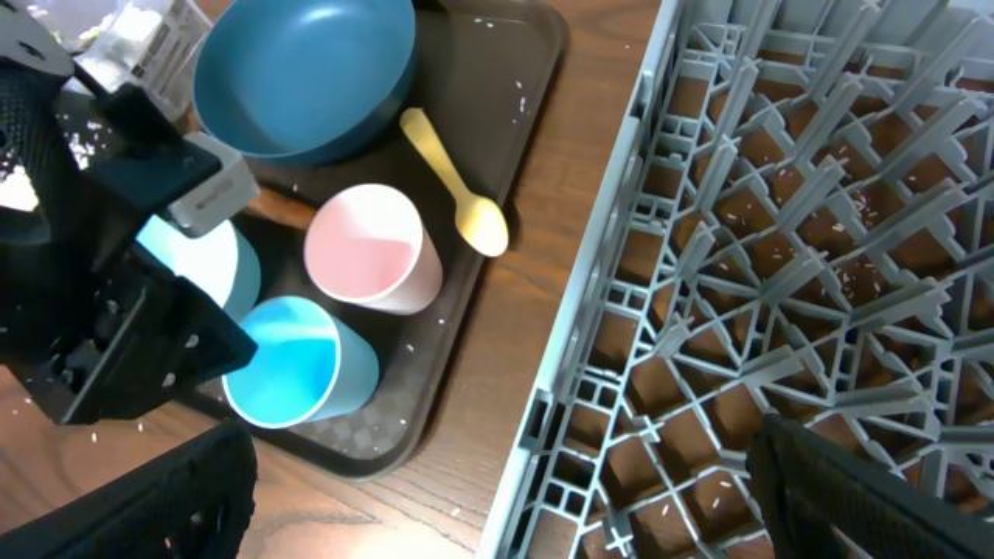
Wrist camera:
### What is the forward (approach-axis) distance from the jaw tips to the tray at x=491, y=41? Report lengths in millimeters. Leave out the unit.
415

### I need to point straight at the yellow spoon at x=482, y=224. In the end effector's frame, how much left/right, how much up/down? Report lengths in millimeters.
left by 9, down by 46

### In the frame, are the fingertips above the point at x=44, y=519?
yes

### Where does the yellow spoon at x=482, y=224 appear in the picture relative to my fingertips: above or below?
above

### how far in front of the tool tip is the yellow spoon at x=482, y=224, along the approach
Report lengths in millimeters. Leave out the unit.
276

